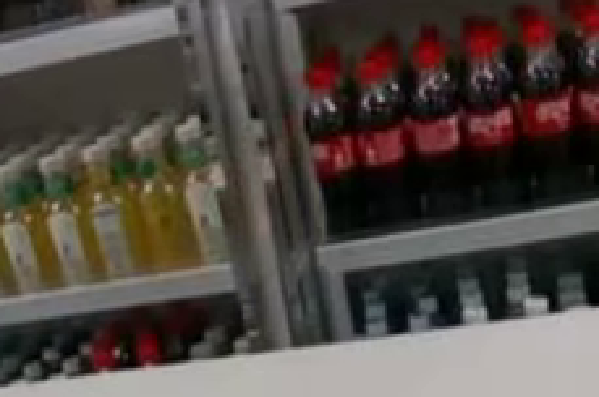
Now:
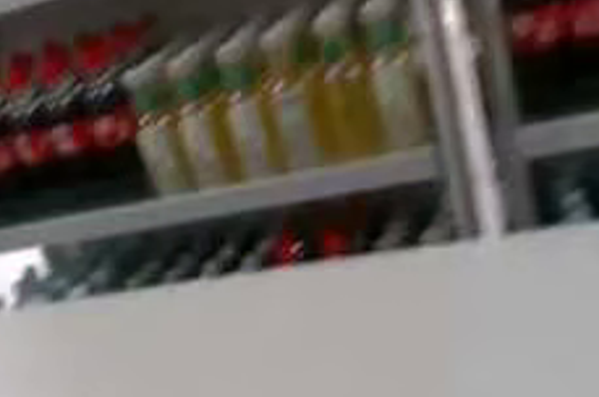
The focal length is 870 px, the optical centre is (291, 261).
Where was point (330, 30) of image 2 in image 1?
[147, 147]
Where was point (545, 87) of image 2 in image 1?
[342, 210]
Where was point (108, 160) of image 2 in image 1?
out of view
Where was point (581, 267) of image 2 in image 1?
[297, 387]
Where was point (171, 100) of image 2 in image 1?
out of view
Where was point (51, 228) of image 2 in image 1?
out of view
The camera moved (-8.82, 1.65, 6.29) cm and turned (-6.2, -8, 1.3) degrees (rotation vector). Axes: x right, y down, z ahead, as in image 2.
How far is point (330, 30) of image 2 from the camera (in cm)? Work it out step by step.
Match in image 1: (147, 147)
Lens distortion: small
Corrected for the turn = (147, 147) rotated by (6.2, 8, -1.3) degrees = (265, 54)
Parallax in x = 265 - 330 = -65 px
Pixels from centre = 265 - 291 = -26 px
Depth = (focal length × move right - pixels from centre × move ahead) / parallax = (870 × (-8.82) - (-26) × 6.29) / (-65) = (-7673.4 - (-163.54)) / (-65) = -7509.86 / (-65) = 115.5 cm
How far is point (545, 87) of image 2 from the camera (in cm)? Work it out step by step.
Match in image 1: (342, 210)
Lens distortion: small
Corrected for the turn = (342, 210) rotated by (6.2, 8, -1.3) degrees = (465, 110)
Parallax in x = 465 - 545 = -80 px
Pixels from centre = 465 - 291 = 174 px
Depth = (focal length × move right - pixels from centre × move ahead) / parallax = (870 × (-8.82) - 174 × 6.29) / (-80) = (-7673.4 - 1094.46) / (-80) = -8767.86 / (-80) = 109.6 cm
